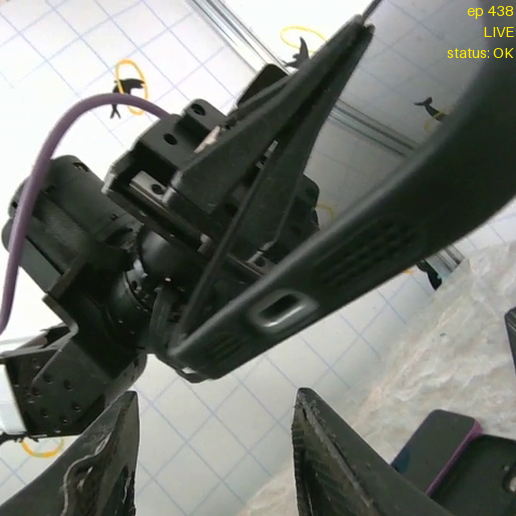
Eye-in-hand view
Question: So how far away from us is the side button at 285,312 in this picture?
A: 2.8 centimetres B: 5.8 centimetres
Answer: B

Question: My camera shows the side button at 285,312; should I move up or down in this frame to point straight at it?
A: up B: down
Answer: A

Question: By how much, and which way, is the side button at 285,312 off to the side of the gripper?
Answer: 0.9 centimetres right

